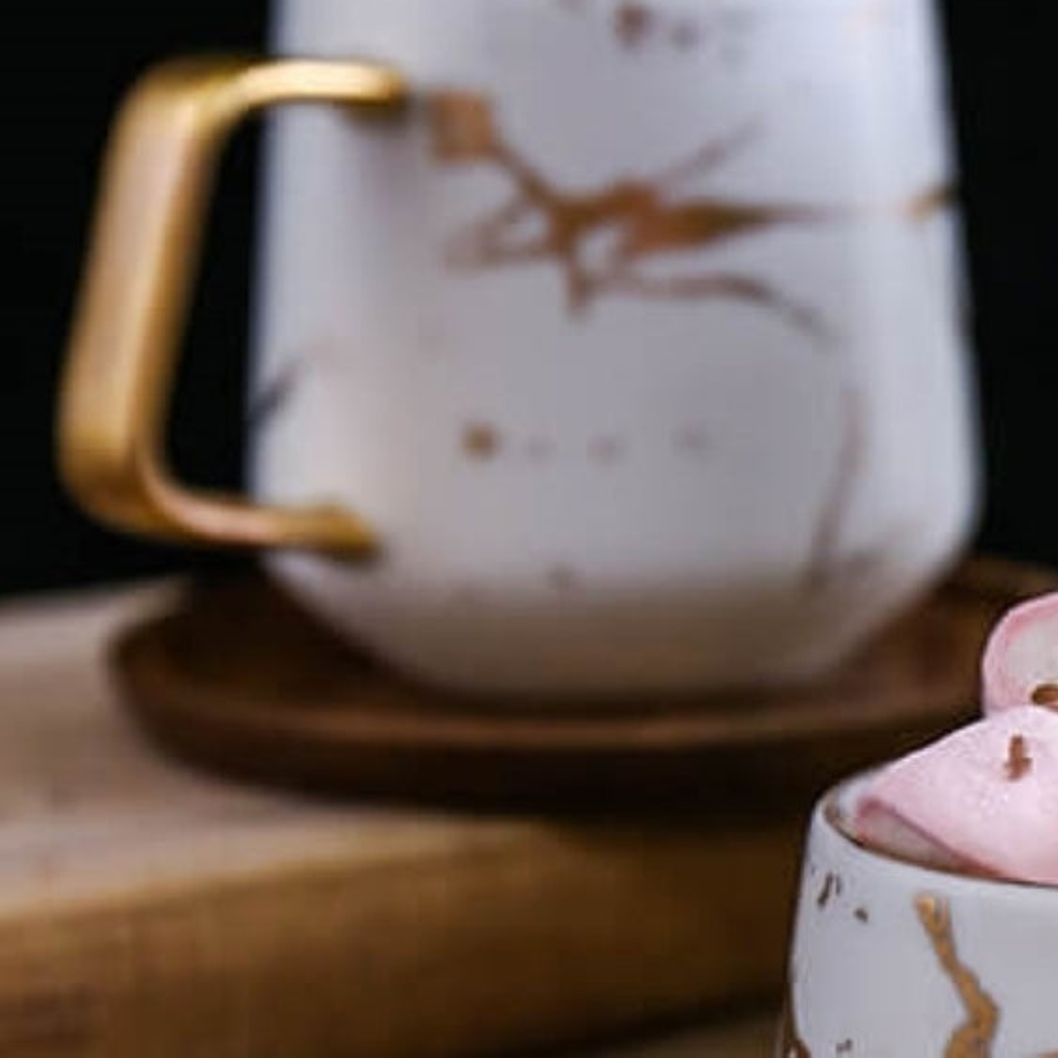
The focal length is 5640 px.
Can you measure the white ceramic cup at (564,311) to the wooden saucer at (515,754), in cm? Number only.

5.7

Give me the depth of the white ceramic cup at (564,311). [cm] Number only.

70.2

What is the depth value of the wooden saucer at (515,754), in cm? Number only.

68.2

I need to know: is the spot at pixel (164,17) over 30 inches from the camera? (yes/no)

yes

